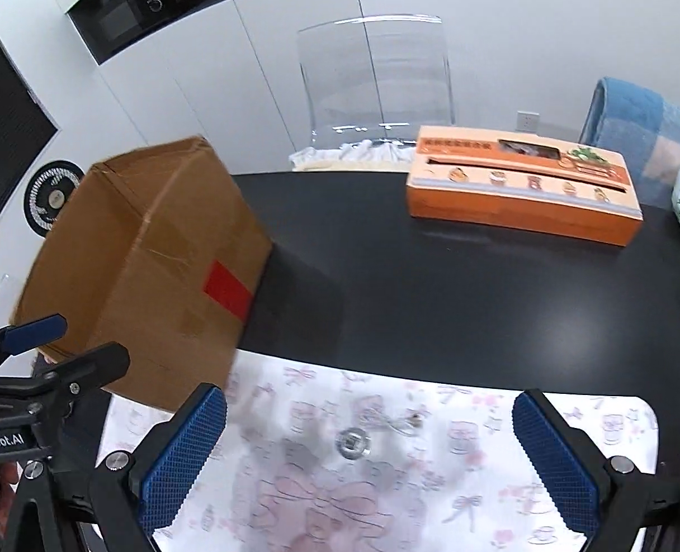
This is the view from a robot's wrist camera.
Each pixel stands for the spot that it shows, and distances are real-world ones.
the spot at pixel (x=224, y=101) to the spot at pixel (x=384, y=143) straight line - 78.0 cm
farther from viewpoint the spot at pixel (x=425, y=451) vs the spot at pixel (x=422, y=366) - the spot at pixel (x=422, y=366)
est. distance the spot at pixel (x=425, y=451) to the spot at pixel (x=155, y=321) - 31.4 cm
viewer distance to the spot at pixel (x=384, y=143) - 101.5 cm
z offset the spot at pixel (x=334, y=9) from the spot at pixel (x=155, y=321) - 56.9 cm
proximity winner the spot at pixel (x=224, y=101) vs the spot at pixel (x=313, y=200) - the spot at pixel (x=313, y=200)
